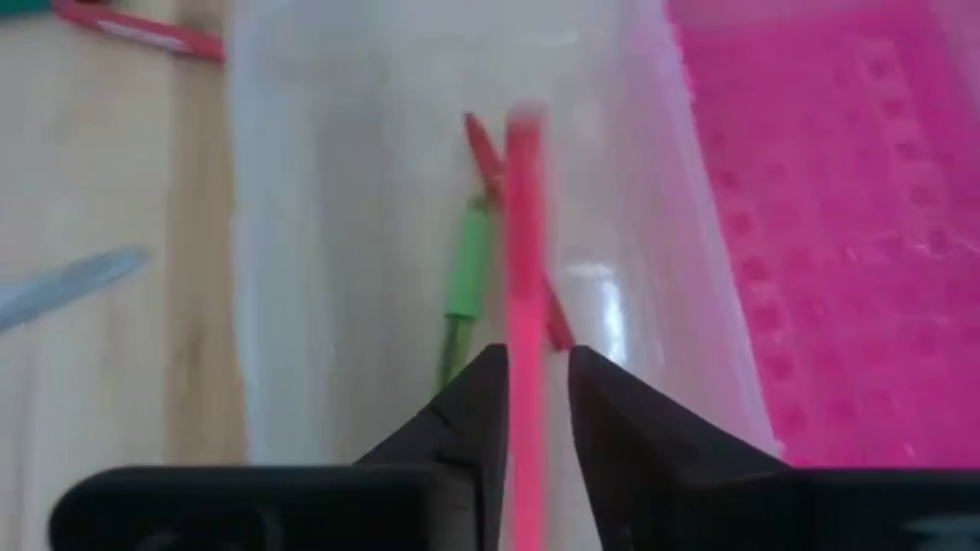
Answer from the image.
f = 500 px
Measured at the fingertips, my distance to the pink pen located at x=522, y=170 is 83 mm.
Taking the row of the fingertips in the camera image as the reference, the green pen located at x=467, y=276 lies above it.
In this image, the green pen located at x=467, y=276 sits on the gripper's left.
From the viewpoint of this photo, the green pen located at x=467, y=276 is 161 mm away.
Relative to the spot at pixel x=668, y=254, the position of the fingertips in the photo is lower.
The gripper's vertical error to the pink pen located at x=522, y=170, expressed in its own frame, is 31 mm up.
